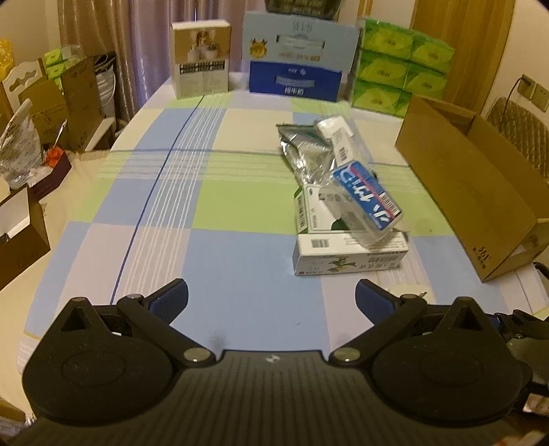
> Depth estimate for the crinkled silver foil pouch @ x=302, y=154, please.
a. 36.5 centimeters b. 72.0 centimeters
a
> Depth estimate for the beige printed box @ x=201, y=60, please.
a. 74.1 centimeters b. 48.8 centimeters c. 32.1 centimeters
b
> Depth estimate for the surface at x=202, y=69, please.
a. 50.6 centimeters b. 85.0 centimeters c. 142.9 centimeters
a
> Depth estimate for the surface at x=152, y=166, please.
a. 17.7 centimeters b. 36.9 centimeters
b
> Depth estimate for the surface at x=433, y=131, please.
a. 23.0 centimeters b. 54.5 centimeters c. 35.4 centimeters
c
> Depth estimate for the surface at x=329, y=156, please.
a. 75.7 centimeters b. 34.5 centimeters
b
